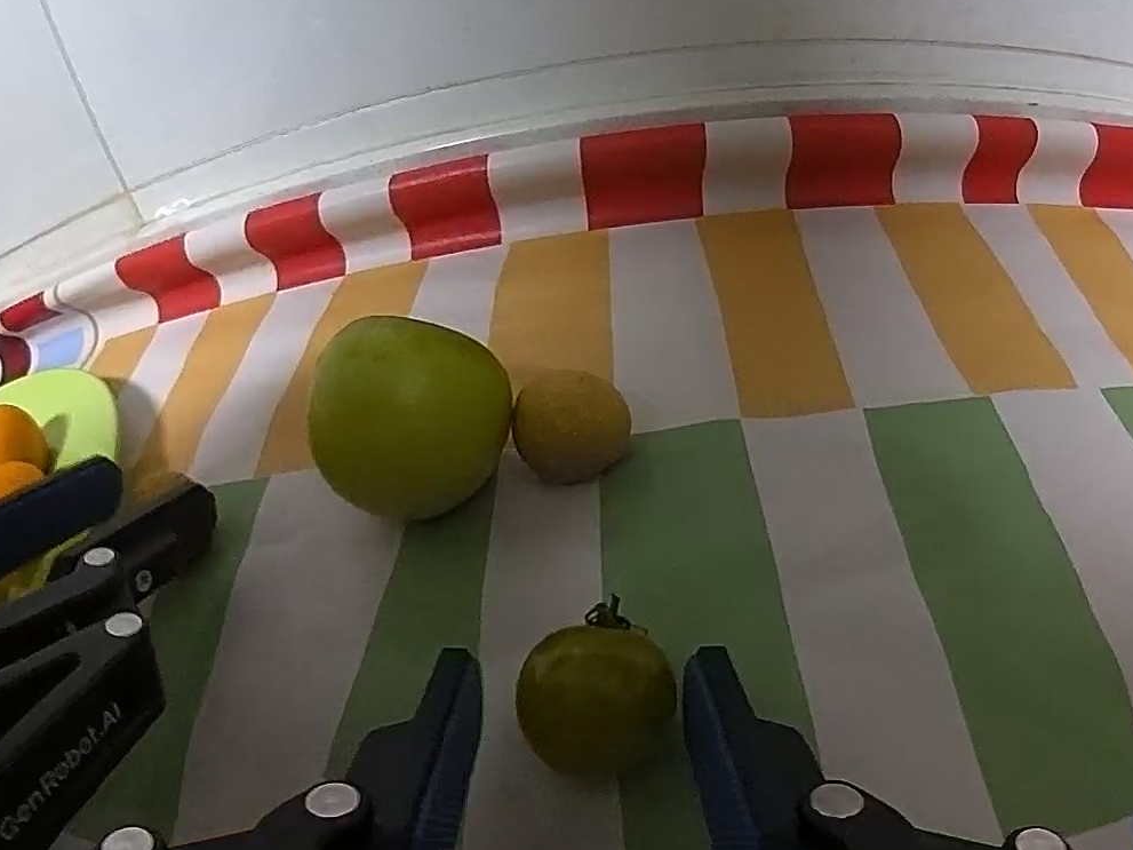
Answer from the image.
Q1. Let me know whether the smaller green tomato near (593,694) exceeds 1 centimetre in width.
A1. yes

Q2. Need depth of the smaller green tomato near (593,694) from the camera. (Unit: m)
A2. 0.112 metres

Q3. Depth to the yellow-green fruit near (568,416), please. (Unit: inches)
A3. 6.3 inches

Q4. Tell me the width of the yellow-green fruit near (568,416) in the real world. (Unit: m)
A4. 0.027 metres

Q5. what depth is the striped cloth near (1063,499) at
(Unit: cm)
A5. 14.1 centimetres

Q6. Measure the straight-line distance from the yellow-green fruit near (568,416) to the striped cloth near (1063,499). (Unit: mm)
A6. 122 millimetres

